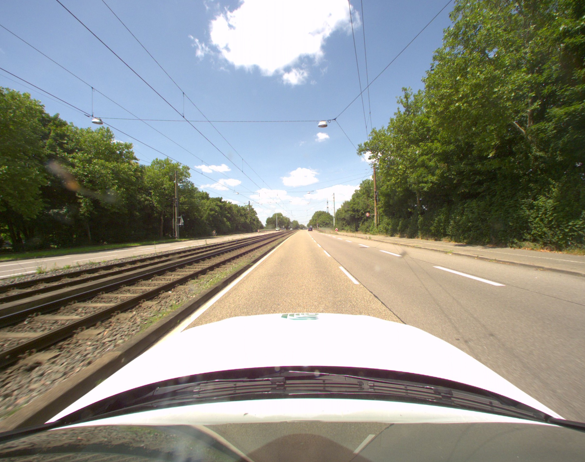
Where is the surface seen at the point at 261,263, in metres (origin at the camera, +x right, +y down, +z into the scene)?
(-1.33, 1.39, 9.95)

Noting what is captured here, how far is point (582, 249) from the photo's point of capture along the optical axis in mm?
9621

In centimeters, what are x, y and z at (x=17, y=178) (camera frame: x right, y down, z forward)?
(-2120, -399, 1810)

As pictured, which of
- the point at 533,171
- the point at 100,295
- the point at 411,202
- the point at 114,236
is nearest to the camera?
the point at 100,295

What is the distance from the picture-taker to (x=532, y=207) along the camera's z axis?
469 inches

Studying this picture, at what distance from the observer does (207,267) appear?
9.46 meters

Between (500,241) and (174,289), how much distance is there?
17.6 m

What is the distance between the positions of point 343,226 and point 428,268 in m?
52.5

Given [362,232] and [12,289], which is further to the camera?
[362,232]

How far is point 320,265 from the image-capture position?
29.9 ft

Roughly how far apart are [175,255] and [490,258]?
54.7 feet

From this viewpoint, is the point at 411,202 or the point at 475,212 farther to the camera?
the point at 411,202

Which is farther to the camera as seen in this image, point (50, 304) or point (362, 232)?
point (362, 232)

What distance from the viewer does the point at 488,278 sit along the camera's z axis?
21.9ft

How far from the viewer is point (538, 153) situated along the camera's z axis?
37.6 feet

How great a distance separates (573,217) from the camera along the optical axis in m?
9.90

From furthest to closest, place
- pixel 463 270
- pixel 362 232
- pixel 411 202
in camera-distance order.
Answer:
pixel 362 232 → pixel 411 202 → pixel 463 270

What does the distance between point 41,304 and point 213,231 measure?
56755 mm

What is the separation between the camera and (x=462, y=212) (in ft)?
56.9

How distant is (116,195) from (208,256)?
24787 mm

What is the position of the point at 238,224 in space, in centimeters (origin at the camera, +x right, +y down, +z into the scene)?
(-1811, -206, 7785)

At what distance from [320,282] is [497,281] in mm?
4810

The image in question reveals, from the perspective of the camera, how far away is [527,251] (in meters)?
11.3
